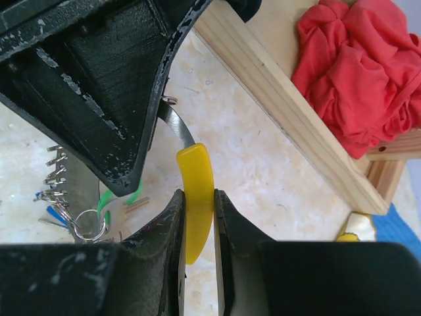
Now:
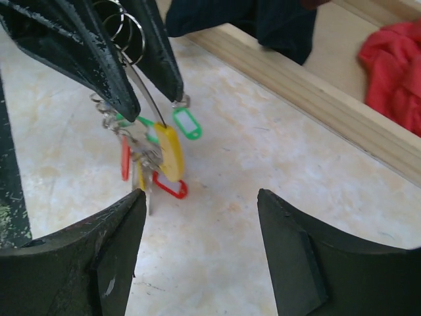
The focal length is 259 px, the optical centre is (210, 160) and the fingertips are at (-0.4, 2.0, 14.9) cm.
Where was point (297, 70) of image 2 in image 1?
[244, 34]
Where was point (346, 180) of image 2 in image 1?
[261, 156]
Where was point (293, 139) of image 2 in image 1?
[221, 107]
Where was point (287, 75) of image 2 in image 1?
[231, 35]
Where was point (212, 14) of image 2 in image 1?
out of view
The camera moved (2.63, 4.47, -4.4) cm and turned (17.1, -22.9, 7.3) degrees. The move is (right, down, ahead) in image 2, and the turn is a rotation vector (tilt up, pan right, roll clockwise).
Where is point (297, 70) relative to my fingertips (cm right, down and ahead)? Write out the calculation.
Same point in image 1: (244, 34)
Lens distortion: small
Corrected for the turn = (244, 34) rotated by (-17.1, 22.9, -7.3) degrees = (339, 101)
Shift in x = 339 - 297 = 42 px
Pixels from centre = 339 - 210 = 129 px
Depth = (focal length * move right - pixels from centre * move ahead) / shift = (259 * 2.63 - 129 * (-4.4)) / 42 = (681.17 - (-567.6)) / 42 = 1248.77 / 42 = 29.7 cm
Right of the camera = (x - centre x) * depth / focal length = (297 - 210) * 29.7 / 259 = 10.0 cm
Down from the camera = (y - centre y) * depth / focal length = (70 - 160) * 29.7 / 259 = -10.3 cm
From the fingertips = (right, down, depth) - fingertips = (10.0, -10.3, 29.7) - (-0.4, 2.0, 14.9) = (10.4, -12.3, 14.8) cm
If I closed now, would that point be between the fingertips? no
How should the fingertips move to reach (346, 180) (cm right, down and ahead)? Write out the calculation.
Same point in image 1: (261, 156)
Lens distortion: small
Corrected for the turn = (261, 156) rotated by (-17.1, 22.9, -7.3) degrees = (395, 227)
Shift in x = 395 - 346 = 49 px
Pixels from centre = 395 - 210 = 185 px
Depth = (focal length * move right - pixels from centre * move ahead) / shift = (259 * 2.63 - 185 * (-4.4)) / 49 = (681.17 - (-814)) / 49 = 1495.17 / 49 = 30.5 cm
Right of the camera: about 16.2 cm
Down from the camera: about 2.5 cm
From the fingertips = (right, down, depth) - fingertips = (16.2, 2.5, 30.5) - (-0.4, 2.0, 14.9) = (16.6, 0.5, 15.6) cm
If I closed now, would that point be between the fingertips? no
